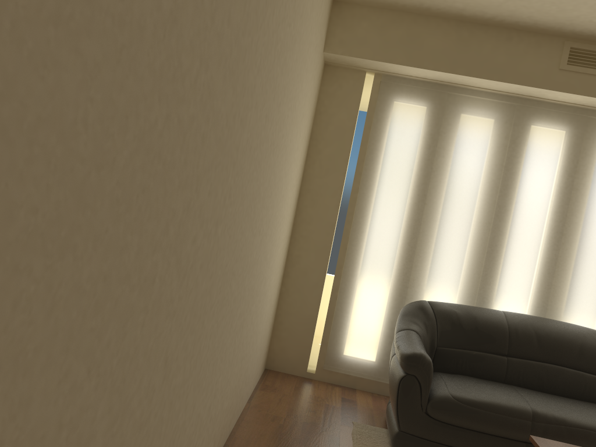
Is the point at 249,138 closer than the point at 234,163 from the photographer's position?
No

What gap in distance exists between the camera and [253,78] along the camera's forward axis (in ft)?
6.10

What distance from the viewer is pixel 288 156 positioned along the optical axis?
321 cm

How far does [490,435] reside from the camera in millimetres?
3181

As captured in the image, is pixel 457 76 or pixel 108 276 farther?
pixel 457 76

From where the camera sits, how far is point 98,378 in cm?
104

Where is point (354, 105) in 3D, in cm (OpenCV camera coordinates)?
(46, -98, 426)

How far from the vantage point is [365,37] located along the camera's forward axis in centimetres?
395

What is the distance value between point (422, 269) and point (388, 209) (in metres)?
0.57

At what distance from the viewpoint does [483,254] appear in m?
4.16

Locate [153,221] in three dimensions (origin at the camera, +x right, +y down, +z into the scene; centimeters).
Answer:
(-33, 0, 117)

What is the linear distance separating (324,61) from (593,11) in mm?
1908

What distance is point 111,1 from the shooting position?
0.81 m

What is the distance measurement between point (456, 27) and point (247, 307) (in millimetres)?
2660

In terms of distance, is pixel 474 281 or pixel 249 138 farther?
pixel 474 281

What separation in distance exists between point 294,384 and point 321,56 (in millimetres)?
2566

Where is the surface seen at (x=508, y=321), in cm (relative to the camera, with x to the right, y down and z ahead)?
(156, 73, 382)

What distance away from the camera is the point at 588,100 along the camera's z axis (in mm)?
3899

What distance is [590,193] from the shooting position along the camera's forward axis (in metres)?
4.08

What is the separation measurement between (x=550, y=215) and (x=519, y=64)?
121 cm

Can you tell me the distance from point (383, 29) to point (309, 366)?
2827mm

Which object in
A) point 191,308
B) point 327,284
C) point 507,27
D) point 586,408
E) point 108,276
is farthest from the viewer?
point 327,284

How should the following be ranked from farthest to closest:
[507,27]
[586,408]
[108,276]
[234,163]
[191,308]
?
1. [507,27]
2. [586,408]
3. [234,163]
4. [191,308]
5. [108,276]
